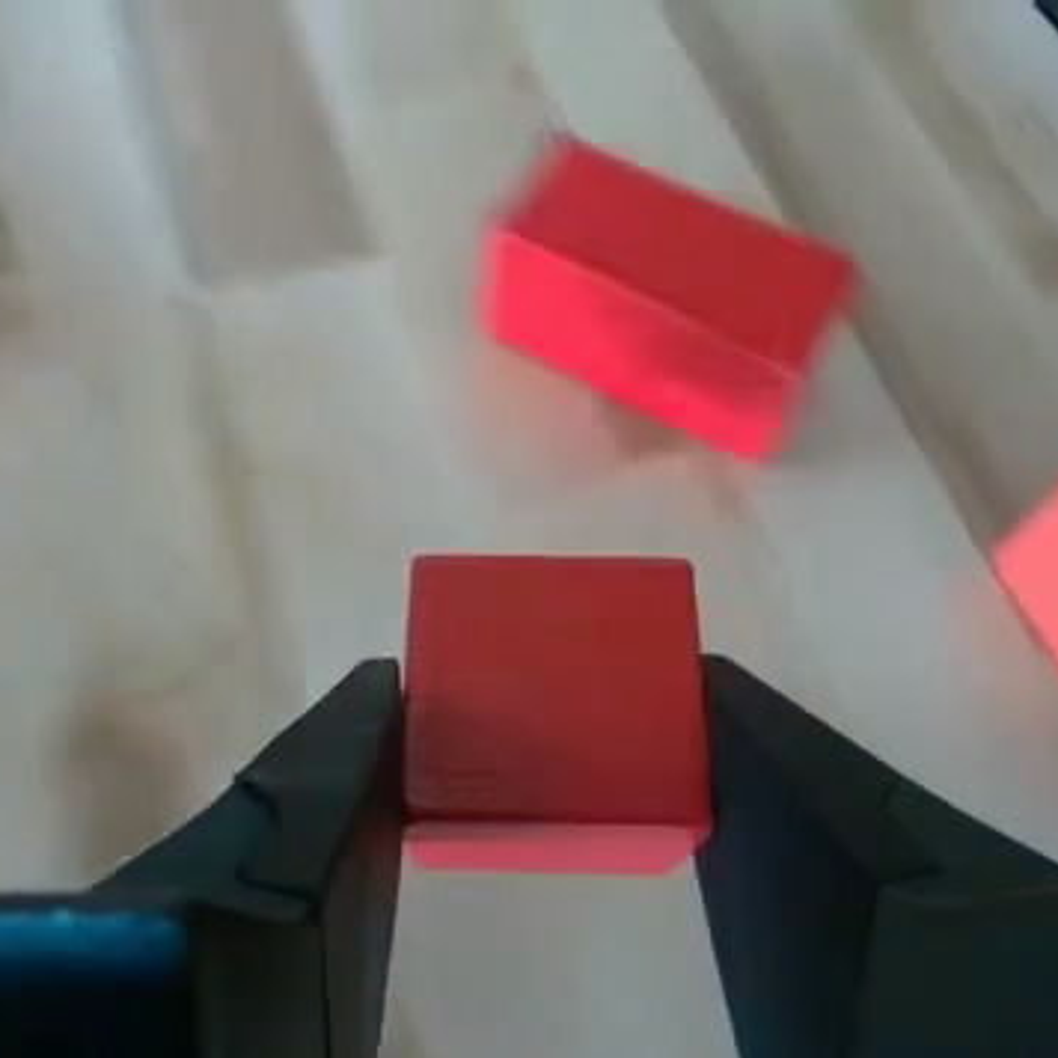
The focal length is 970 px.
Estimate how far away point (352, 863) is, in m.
0.07
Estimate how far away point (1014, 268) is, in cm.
20.6
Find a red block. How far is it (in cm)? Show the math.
Pixel: (658, 292)
Edge pixels: (494, 228), (814, 364)
Apparent span = √((814 - 494)² + (364 - 228)²) = 348 px
Actual span ≈ 6.0 cm
Distance = focal length · actual span / apparent span = 970 · 6.0 / 348 = 16.7 cm
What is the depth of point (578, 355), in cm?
18.4
